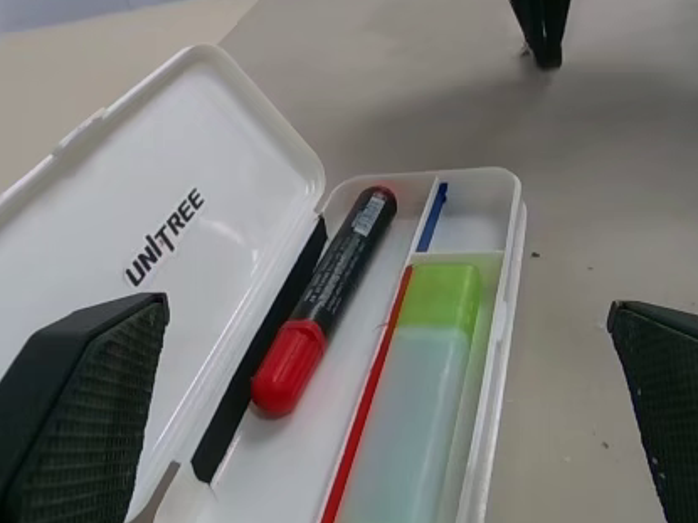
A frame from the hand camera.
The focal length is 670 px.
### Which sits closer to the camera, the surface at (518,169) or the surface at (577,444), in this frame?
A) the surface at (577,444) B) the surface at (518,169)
A)

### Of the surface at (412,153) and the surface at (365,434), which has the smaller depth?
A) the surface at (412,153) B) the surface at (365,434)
B)

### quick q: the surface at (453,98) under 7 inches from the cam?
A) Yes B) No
B)

